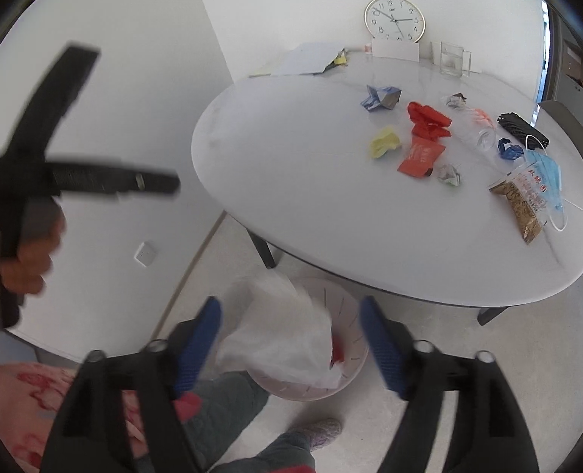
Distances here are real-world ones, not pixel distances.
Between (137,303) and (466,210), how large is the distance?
1.223 m

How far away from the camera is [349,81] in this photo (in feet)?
1.708

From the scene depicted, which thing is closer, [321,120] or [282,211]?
[282,211]

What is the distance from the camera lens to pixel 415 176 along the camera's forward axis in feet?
0.913

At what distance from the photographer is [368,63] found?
62.1 centimetres

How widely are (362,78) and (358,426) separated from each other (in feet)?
3.848

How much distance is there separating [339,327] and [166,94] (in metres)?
1.129

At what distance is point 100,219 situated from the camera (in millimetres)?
679

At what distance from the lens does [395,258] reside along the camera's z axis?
226mm

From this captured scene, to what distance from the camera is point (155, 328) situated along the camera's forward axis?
1021mm

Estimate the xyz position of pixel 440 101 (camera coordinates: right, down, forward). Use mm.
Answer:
(356, -325, 402)

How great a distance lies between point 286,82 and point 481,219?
63.6cm

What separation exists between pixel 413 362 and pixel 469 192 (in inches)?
11.35

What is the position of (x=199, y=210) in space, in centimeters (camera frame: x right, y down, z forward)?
(-50.0, -14.5, 119.7)

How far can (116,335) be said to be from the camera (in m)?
0.796

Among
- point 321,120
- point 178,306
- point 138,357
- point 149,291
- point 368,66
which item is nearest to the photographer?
point 138,357

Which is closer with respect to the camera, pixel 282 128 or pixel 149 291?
pixel 282 128

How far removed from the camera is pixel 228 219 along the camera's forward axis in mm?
1375

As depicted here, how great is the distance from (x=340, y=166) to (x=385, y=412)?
0.885 metres

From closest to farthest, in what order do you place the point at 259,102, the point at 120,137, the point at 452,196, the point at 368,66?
the point at 452,196, the point at 259,102, the point at 368,66, the point at 120,137

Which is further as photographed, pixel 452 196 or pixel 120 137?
pixel 120 137

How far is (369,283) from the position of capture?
0.727 ft

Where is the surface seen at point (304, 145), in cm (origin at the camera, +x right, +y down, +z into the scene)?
(2.1, -15.1, 36.9)
